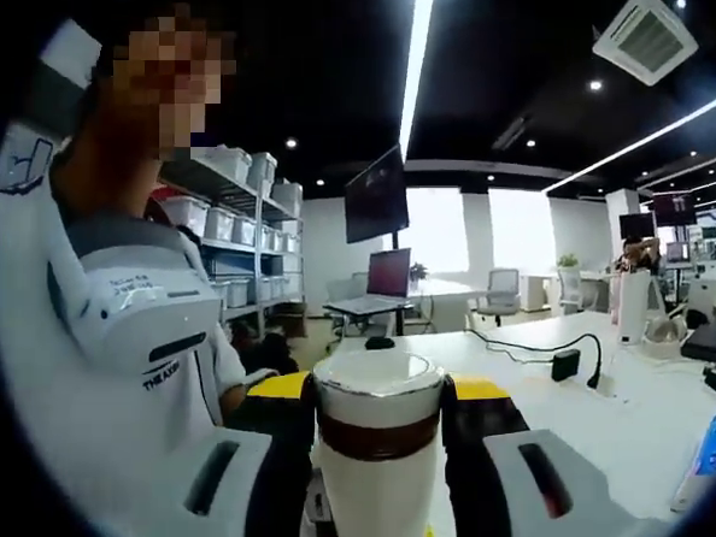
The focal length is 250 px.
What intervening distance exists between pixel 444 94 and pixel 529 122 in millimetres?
1390

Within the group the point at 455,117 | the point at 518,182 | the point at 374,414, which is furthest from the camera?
the point at 518,182

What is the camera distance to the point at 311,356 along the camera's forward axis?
9.471 feet

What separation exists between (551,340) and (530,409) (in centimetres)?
45.4

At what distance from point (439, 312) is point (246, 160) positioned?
2583 mm

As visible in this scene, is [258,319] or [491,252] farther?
[491,252]

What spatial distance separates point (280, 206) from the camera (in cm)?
294.1

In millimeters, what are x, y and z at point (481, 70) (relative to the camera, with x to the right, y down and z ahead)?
(1231, -2043, 1779)

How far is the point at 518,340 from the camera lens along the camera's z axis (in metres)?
0.707

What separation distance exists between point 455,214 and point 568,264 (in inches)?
97.22

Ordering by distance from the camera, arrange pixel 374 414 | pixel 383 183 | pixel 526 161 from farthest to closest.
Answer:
pixel 526 161, pixel 383 183, pixel 374 414

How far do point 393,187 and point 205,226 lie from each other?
1.491 meters

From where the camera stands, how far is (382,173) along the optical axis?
42.67 inches

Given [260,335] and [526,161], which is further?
[526,161]

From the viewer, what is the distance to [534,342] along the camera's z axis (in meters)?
0.649

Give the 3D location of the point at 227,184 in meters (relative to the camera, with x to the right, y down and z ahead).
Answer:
(-1.159, -0.720, 1.933)

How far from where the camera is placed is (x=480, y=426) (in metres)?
0.061

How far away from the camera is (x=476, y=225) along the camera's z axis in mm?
4724

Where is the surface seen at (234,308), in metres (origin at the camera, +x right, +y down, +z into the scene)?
(-1.090, 0.358, 2.033)

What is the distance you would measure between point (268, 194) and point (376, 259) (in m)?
2.054

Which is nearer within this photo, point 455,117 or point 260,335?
point 260,335

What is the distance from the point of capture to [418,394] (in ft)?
0.261

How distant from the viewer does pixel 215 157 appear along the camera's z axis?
1884mm
